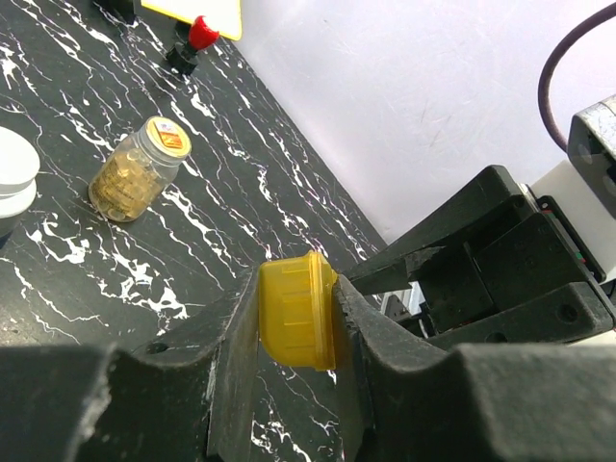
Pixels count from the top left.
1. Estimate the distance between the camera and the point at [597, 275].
Around 17.4 cm.
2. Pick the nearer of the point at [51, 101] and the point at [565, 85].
The point at [51, 101], by the look of it.
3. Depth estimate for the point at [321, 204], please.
The point at [321, 204] sits about 65.0 cm away.
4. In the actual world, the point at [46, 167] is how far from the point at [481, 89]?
About 64.6 cm.
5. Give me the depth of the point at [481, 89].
It's 64.0 cm away.
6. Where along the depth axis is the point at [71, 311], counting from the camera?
26.9 cm.
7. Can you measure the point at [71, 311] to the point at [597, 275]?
Roughly 32.0 cm.
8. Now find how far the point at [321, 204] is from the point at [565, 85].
43.4 cm or so.
